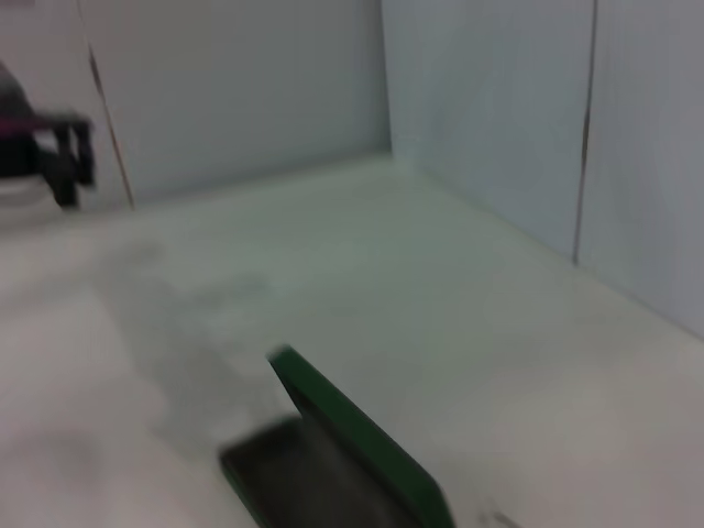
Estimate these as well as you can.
checking depth order, point (476, 494) or point (276, 323) nearer the camera? Format: JSON -> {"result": "point (476, 494)"}
how far point (590, 298) from point (140, 65)
In m, please. Format: JSON -> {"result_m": 0.582}
Work out how far point (276, 323) is from point (78, 435). In m, please. Format: JSON -> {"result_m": 0.189}
Estimate the camera's range to point (590, 298). In m, please. Format: JSON -> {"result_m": 0.633}
Which is closest to the camera between point (78, 435) and point (140, 65)? Format: JSON -> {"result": "point (78, 435)"}
the depth at point (11, 481) (m)? Format: JSON -> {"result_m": 0.460}
